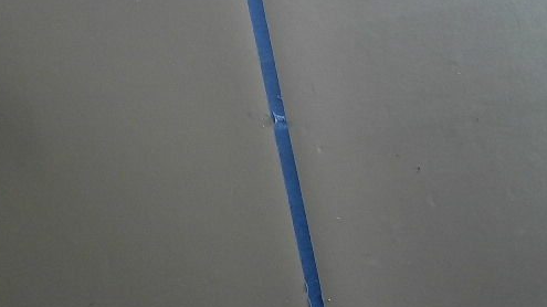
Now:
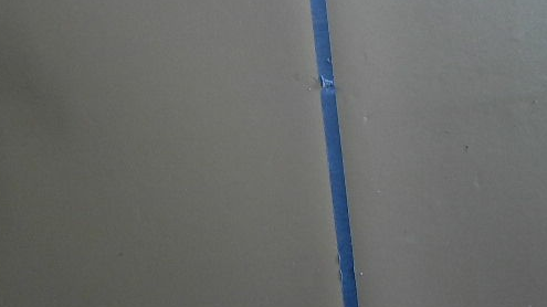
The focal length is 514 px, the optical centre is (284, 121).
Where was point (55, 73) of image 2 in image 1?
[14, 131]
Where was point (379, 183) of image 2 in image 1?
[338, 211]
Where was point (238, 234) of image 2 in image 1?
[205, 273]
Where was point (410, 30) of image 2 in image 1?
[354, 61]
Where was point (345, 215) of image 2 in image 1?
[308, 245]
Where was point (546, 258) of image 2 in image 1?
[505, 268]
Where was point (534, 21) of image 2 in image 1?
[470, 43]
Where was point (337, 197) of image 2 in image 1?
[299, 227]
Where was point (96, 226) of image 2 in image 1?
[66, 278]
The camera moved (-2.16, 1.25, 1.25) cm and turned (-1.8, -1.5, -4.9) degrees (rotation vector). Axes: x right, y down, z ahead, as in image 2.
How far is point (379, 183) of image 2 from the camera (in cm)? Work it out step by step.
Match in image 1: (338, 211)
Lens distortion: small
With the camera's turn undone = (338, 211) rotated by (1.8, 1.5, 4.9) degrees = (344, 200)
Disparity in x = 344 - 379 = -35 px
Pixels from centre = 344 - 284 = 60 px
Depth = (focal length * move right - pixels from centre * move ahead) / disparity = (514 * (-2.16) - 60 * 1.25) / (-35) = (-1110.24 - 75) / (-35) = -1185.24 / (-35) = 33.9 cm
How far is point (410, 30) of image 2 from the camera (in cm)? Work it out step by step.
Match in image 1: (354, 61)
Lens distortion: small
With the camera's turn undone = (354, 61) rotated by (1.8, 1.5, 4.9) degrees = (374, 51)
Disparity in x = 374 - 410 = -36 px
Pixels from centre = 374 - 284 = 90 px
Depth = (focal length * move right - pixels from centre * move ahead) / disparity = (514 * (-2.16) - 90 * 1.25) / (-36) = (-1110.24 - 112.5) / (-36) = -1222.74 / (-36) = 34.0 cm
